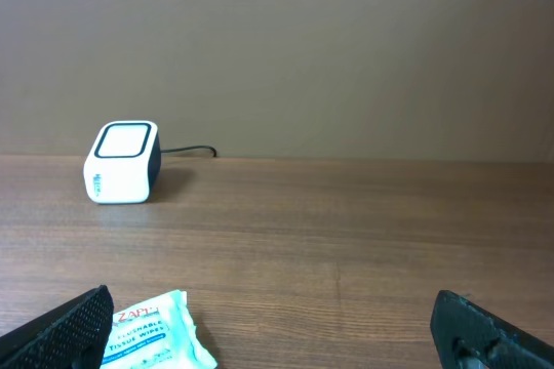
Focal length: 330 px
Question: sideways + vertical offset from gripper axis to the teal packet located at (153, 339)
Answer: Left by 3.5in; down by 5.5in.

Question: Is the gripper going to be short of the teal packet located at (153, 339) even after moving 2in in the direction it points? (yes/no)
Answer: Yes.

